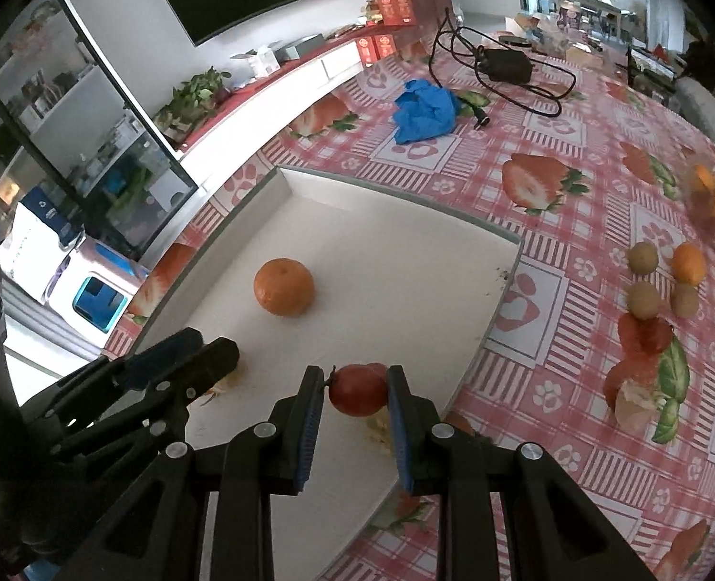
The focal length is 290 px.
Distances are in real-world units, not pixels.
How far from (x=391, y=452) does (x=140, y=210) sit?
154.3cm

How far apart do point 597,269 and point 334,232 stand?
201mm

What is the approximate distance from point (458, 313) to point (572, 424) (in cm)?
9.9

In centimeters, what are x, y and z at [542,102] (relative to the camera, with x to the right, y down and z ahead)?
(23.8, -24.3, 26.5)

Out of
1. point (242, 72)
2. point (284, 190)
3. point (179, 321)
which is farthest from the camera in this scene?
point (242, 72)

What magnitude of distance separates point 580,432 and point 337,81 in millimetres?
2171

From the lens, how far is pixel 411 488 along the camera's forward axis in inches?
2.39

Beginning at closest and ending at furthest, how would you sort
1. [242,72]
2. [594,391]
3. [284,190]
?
[594,391], [284,190], [242,72]

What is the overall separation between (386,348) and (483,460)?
0.110 meters

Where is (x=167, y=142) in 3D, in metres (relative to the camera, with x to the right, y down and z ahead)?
(-0.898, -0.710, 1.056)

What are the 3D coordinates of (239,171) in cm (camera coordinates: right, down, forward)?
(-11.4, -11.7, 25.2)

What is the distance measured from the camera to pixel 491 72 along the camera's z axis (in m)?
0.299

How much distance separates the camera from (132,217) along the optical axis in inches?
43.38

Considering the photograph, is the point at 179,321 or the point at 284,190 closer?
the point at 179,321

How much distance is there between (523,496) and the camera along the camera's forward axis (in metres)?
0.049

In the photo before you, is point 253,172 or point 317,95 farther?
point 317,95

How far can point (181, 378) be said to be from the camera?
0.109 meters

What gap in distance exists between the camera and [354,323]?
0.181m

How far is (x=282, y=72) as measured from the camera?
134.5 centimetres

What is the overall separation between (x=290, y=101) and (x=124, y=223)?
3.812 ft

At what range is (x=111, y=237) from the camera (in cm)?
103.0

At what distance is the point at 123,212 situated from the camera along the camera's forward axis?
105.1 cm

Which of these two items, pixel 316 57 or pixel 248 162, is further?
pixel 316 57
